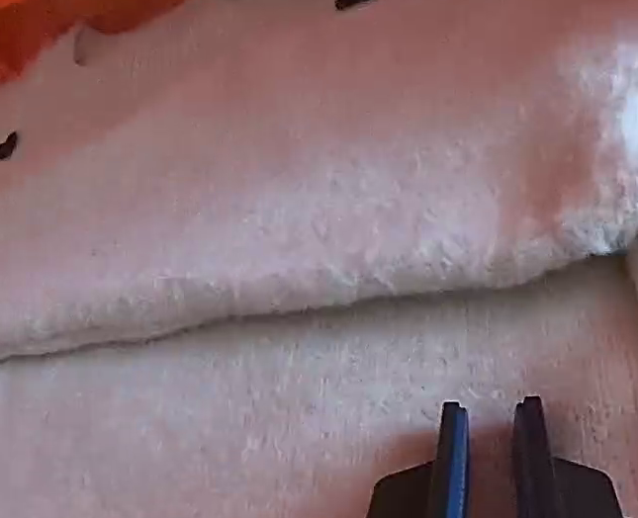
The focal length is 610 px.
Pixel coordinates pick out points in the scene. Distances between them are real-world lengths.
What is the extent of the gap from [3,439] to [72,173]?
0.361 feet

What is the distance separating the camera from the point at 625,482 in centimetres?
9.4

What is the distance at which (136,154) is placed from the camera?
213 mm

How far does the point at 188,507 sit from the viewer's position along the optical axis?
119 mm

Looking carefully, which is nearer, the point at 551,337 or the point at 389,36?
the point at 551,337

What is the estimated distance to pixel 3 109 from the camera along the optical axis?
328 millimetres

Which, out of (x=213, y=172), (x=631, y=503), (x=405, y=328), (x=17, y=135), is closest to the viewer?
(x=631, y=503)

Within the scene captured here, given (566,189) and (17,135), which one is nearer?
(566,189)

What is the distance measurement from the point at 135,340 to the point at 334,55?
120 mm

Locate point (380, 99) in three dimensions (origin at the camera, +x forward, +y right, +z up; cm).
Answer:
(18.0, 1.7, 4.8)

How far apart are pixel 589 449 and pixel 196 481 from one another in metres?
0.08

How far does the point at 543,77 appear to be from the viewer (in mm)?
155

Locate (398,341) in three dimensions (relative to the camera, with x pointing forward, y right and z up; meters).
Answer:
(0.127, 0.017, -0.017)

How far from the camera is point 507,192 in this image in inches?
5.19

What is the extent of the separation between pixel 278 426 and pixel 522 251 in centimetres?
6.3

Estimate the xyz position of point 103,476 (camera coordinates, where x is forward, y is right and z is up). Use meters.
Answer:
(0.133, -0.054, -0.050)

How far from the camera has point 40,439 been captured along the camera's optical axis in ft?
0.49

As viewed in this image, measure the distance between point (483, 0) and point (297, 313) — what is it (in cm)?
13.6

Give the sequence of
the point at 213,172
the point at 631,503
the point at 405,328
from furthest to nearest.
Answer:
the point at 213,172 > the point at 405,328 > the point at 631,503

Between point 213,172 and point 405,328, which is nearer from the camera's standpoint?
point 405,328

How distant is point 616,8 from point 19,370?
21.8cm

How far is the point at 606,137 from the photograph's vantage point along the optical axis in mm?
126

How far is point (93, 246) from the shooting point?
0.18m
